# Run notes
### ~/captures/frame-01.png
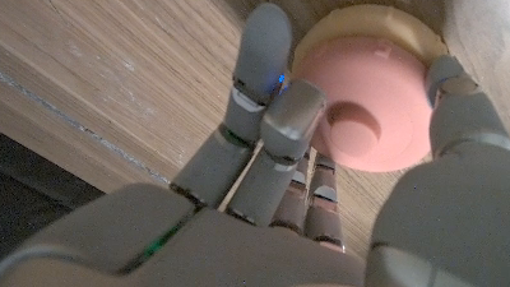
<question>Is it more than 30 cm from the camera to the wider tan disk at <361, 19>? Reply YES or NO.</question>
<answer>NO</answer>
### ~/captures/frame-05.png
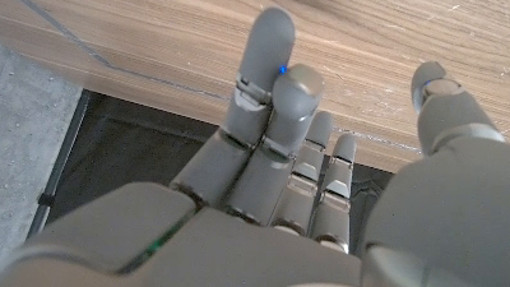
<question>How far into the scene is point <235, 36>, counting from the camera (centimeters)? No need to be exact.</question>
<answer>31 cm</answer>
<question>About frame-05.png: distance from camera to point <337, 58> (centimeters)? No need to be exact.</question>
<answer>28 cm</answer>
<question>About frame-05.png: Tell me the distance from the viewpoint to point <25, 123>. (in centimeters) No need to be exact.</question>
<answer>73 cm</answer>
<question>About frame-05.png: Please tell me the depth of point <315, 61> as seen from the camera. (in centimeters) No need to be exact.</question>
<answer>30 cm</answer>
